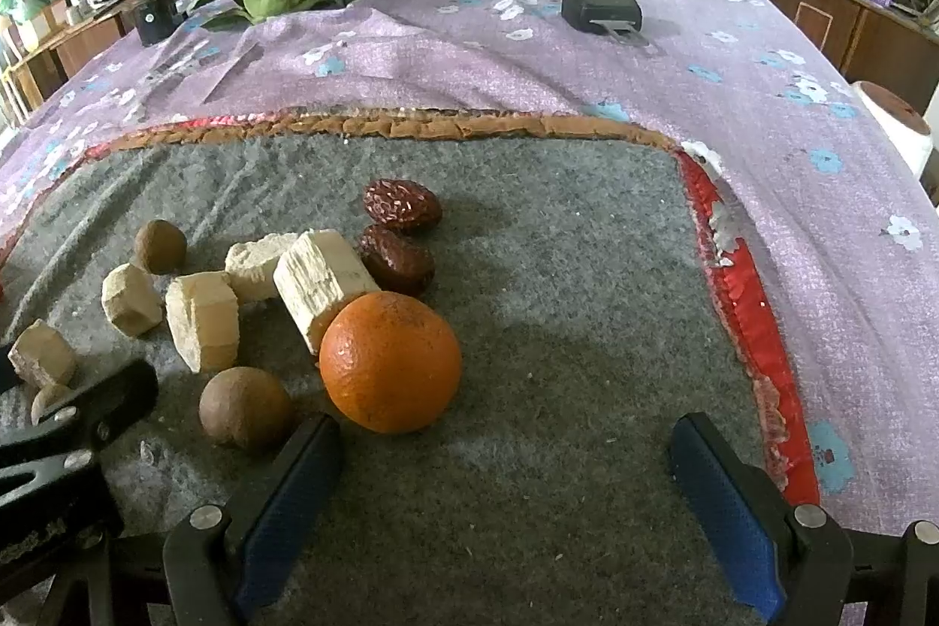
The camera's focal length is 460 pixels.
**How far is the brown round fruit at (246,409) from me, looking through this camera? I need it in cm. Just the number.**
10.1

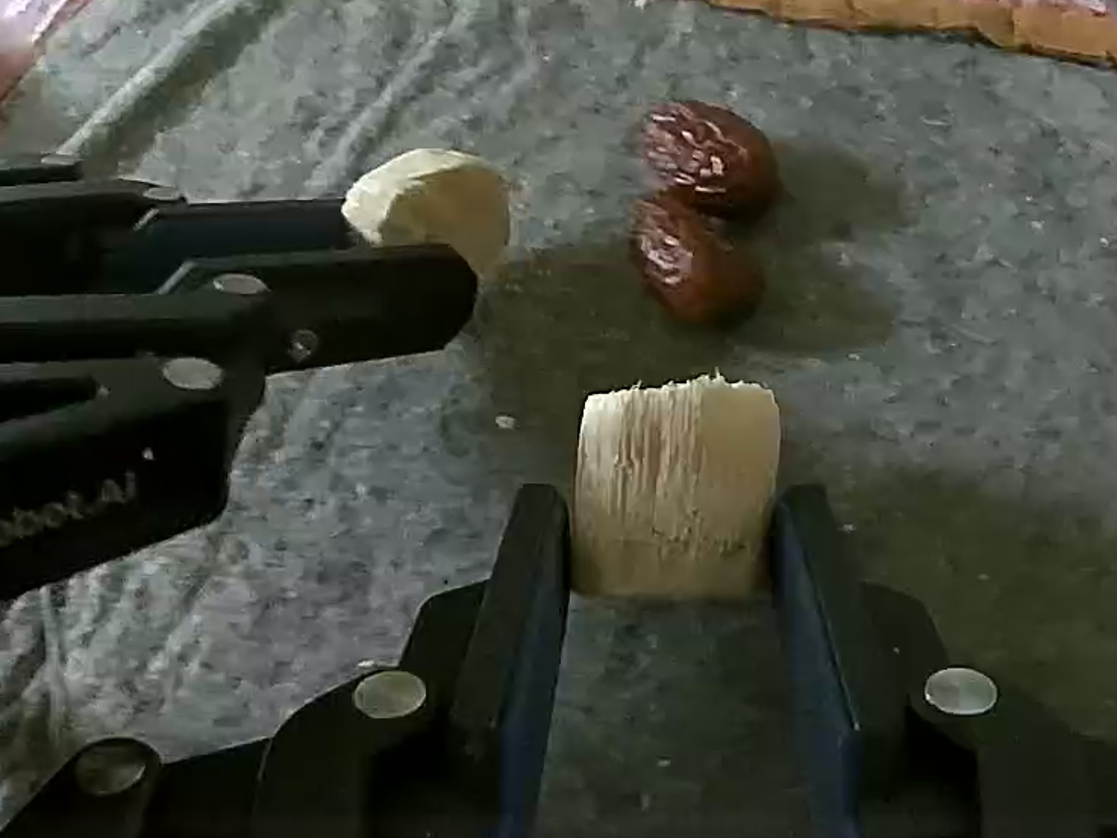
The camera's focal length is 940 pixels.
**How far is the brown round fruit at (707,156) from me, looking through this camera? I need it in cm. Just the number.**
16.9

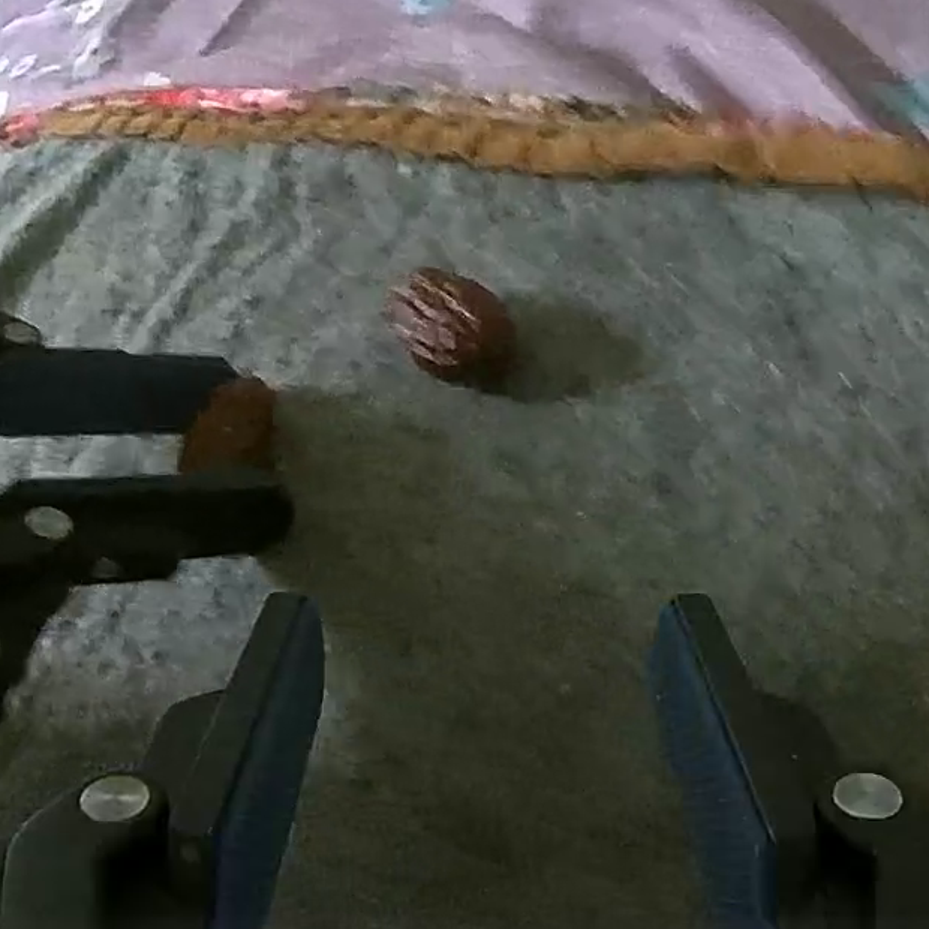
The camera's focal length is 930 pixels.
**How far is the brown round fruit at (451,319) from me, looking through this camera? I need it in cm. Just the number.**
17.2

